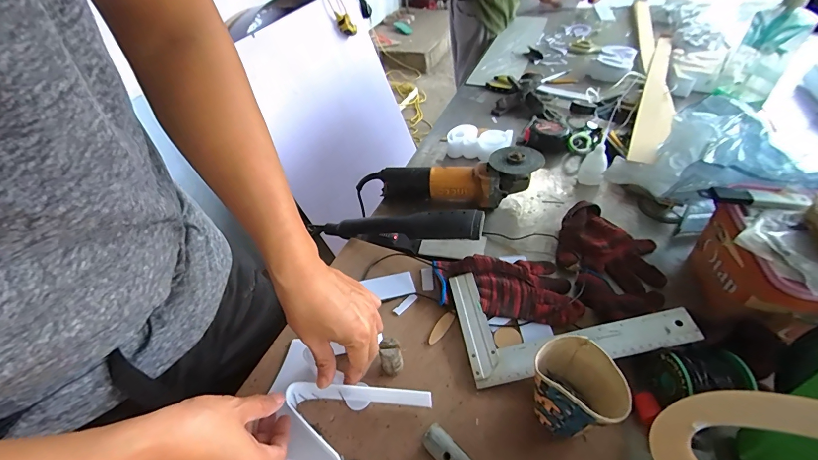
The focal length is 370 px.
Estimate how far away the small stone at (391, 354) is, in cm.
43.4
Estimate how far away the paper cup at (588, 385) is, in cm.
37.3
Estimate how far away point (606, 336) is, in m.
0.454
